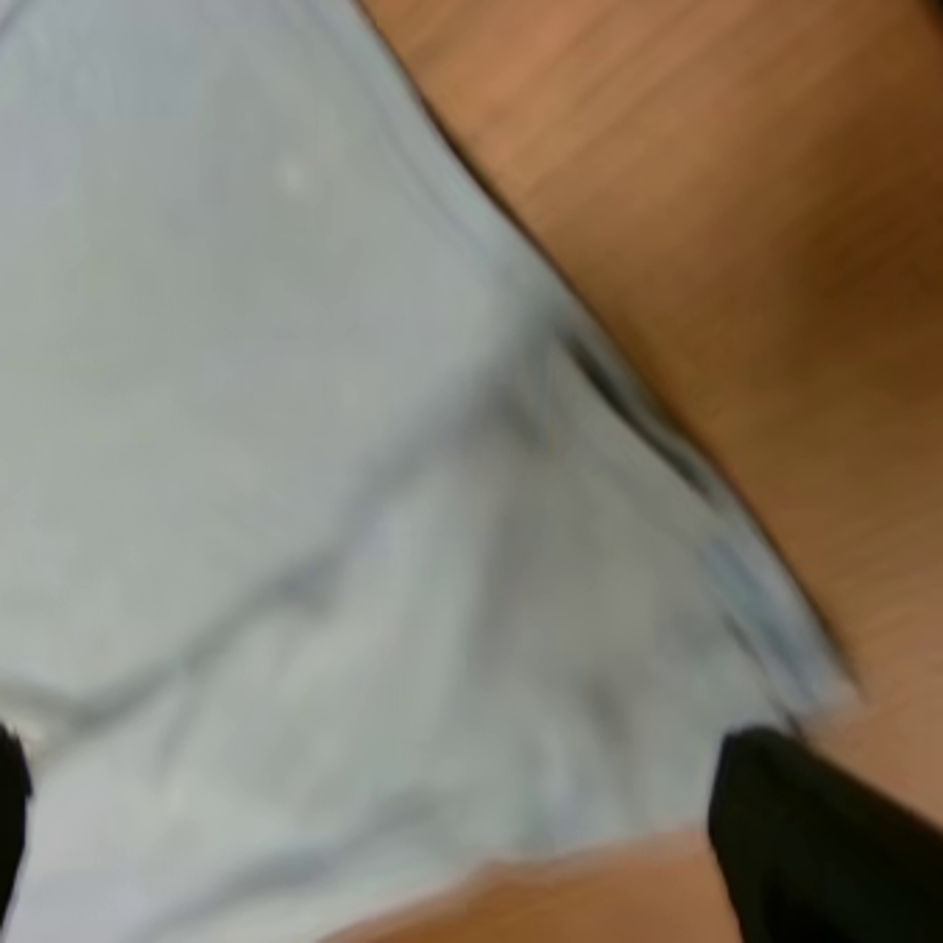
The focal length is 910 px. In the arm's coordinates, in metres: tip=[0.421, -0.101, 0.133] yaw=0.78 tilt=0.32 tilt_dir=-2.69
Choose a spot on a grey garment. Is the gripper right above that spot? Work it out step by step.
Grey garment: pixel (112, 431)
Spot straight below the gripper: (547, 401)
Gap right in the image ~ -0.128 m
Gap up in the image ~ -0.023 m
Image right, in the arm's axes = (cos(yaw), sin(yaw)) = (cos(0.78), sin(0.78)) = (0.711, 0.703)
Image up, in the arm's axes = (-sin(yaw), cos(yaw)) = (-0.703, 0.711)
Move = gap right * image right + gap up * image up = -0.128 * (0.711, 0.703) + (-0.023) * (-0.703, 0.711) = (-0.075, -0.106) m
Target = tip + move = (0.421, -0.101) + (-0.075, -0.106) = (0.346, -0.207) m
Distance to move = sqrt((-0.075)**2 + (-0.106)**2) = 0.130 m
Lined up (within 0.02 m)? 0.130 >= 0.02, so no
